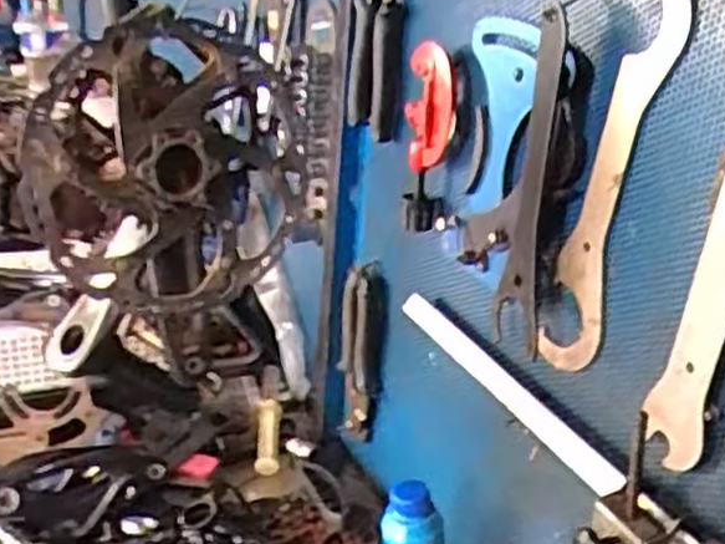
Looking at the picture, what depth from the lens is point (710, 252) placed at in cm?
49.9

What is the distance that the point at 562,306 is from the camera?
0.639 meters

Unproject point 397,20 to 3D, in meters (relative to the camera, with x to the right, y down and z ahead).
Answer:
(0.029, -0.210, 0.766)

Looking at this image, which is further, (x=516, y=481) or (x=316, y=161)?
(x=316, y=161)

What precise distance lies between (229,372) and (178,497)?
20.6cm

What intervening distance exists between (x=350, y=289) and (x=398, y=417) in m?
0.132

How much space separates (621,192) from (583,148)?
0.046 m

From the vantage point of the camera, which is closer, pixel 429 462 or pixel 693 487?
pixel 693 487

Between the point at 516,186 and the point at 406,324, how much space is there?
8.58 inches

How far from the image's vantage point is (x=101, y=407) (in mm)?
993

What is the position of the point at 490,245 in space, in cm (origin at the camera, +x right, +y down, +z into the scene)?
(9.3, -1.9, 67.4)

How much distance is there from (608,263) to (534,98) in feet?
0.389

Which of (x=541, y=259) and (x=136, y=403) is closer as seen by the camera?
(x=541, y=259)

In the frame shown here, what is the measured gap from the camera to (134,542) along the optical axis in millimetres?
852

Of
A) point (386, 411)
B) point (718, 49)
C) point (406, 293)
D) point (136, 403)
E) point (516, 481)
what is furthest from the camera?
point (136, 403)

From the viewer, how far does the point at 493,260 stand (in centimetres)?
68.3

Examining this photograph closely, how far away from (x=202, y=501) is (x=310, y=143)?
37.0cm

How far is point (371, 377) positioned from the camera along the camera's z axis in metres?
0.919

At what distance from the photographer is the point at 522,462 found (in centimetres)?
69.2

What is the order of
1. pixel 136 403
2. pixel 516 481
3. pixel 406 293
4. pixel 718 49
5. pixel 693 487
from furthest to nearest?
pixel 136 403
pixel 406 293
pixel 516 481
pixel 693 487
pixel 718 49

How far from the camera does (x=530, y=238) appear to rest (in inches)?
24.61

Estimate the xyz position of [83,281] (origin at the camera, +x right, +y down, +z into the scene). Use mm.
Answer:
(-185, 7, 616)

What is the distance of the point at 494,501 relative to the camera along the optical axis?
29.68 inches
